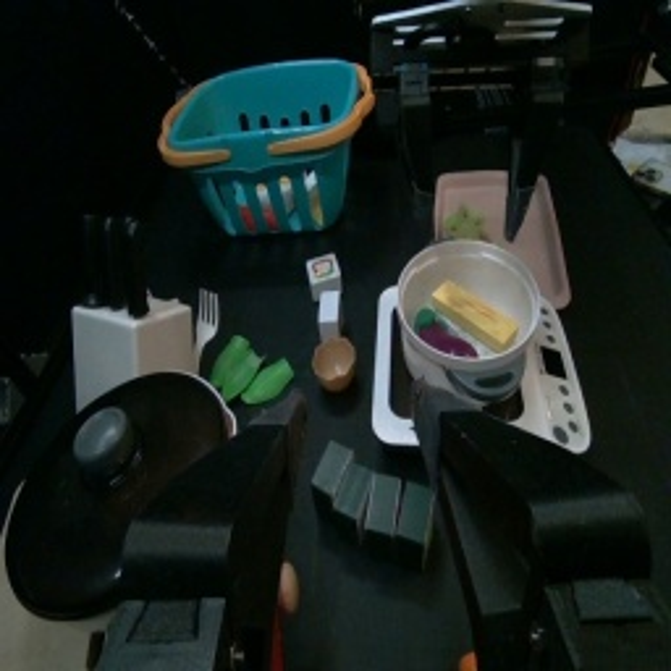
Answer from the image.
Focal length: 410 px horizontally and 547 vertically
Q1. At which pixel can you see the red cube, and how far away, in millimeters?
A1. There isn't a red cube in this view.

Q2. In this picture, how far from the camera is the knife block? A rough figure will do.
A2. That's 361 mm.

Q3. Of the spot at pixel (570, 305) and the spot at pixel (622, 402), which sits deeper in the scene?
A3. That's the spot at pixel (570, 305).

